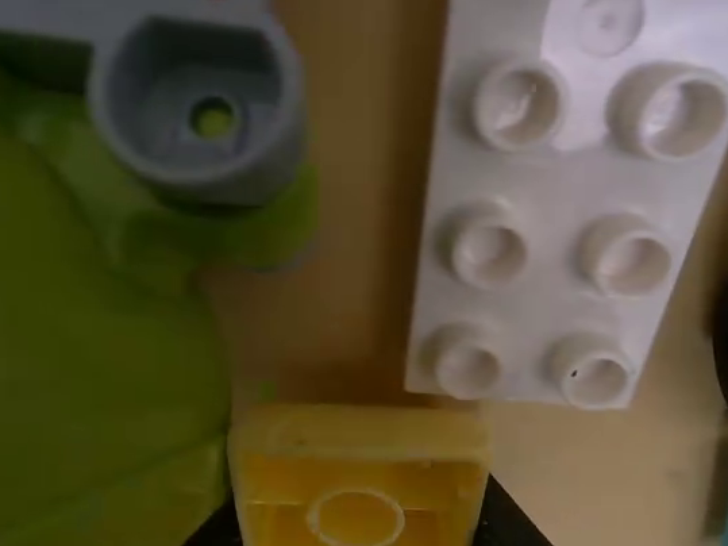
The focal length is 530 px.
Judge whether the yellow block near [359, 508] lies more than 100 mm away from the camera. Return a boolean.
False

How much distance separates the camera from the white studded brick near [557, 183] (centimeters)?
Roughly 6.1 cm

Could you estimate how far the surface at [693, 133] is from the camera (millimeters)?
Roughly 57 mm

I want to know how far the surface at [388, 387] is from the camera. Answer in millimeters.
Roughly 86 mm

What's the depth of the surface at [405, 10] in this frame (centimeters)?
Roughly 6.3 cm

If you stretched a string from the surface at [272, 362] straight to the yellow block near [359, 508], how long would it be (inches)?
Roughly 1.1 in

